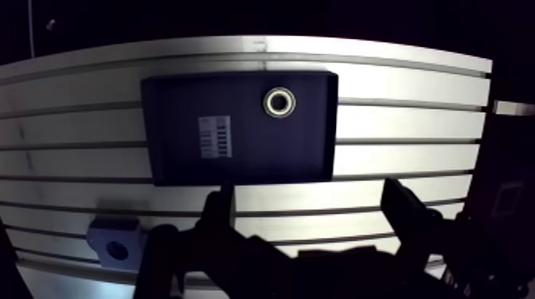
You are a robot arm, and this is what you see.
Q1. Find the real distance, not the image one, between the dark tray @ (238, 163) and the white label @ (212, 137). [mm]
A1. 44 mm

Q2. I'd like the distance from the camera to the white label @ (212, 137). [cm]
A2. 35.1 cm

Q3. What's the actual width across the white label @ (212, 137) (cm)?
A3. 3.6 cm

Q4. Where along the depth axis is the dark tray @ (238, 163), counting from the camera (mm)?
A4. 363 mm

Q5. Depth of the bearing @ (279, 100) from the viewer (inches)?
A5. 13.2 in

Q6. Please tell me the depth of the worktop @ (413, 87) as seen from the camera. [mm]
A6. 341 mm

